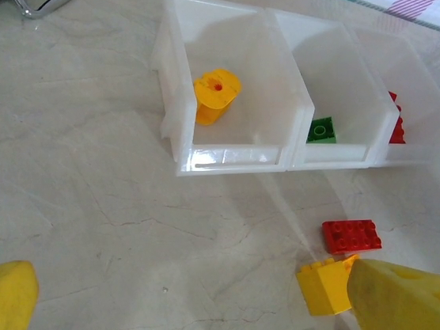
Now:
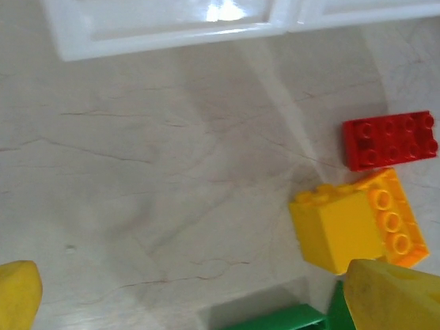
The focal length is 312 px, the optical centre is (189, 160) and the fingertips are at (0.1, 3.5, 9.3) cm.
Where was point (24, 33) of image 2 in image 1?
[146, 161]
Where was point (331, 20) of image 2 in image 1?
[308, 166]
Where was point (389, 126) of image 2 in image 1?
[349, 226]
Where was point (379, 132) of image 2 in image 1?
[344, 229]
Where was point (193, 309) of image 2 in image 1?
out of view
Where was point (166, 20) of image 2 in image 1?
[229, 160]
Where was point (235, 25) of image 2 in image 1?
[261, 165]
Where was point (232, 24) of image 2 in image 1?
[259, 164]
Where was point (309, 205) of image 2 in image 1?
[310, 270]
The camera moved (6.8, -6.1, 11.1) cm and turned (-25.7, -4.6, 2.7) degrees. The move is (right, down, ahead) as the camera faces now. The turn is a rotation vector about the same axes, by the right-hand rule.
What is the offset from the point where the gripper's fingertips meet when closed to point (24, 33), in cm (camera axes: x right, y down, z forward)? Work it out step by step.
Match in image 1: (146, 161)
Lens distortion: small
Corrected for the turn = (146, 161) rotated by (25.7, 4.6, -2.7) degrees = (165, 13)
Shift in x = 165 - 24 = 141 px
Pixels from centre = 165 - 189 = -24 px
Depth = (focal length * move right - pixels from centre * move ahead) / shift = (312 * 6.8 - (-24) * 11.1) / 141 = (2121.6 - (-266.4)) / 141 = 2388 / 141 = 16.9 cm
Right of the camera = (x - centre x) * depth / focal length = (24 - 189) * 16.9 / 312 = -8.9 cm
Down from the camera = (y - centre y) * depth / focal length = (33 - 160) * 16.9 / 312 = -6.9 cm
Offset = (right, down, depth) - fingertips = (-8.9, -6.9, 16.9) - (0.1, 3.5, 9.3) = (-9.0, -10.4, 7.6) cm
Between the fingers? no
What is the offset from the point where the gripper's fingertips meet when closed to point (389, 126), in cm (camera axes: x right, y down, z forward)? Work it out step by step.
Match in image 1: (349, 226)
Lens distortion: small
Corrected for the turn = (349, 226) rotated by (25.7, 4.6, -2.7) degrees = (384, 74)
Shift in y = 74 - 126 = -52 px
Pixels from centre = 74 - 160 = -86 px
Depth = (focal length * move down - pixels from centre * move ahead) / shift = (312 * (-6.1) - (-86) * 11.1) / (-52) = (-1903.2 - (-954.6)) / (-52) = -948.6 / (-52) = 18.2 cm
Right of the camera = (x - centre x) * depth / focal length = (389 - 189) * 18.2 / 312 = 11.7 cm
Down from the camera = (y - centre y) * depth / focal length = (126 - 160) * 18.2 / 312 = -2.0 cm
Offset = (right, down, depth) - fingertips = (11.7, -2.0, 18.2) - (0.1, 3.5, 9.3) = (11.6, -5.5, 8.9) cm
Between the fingers? no
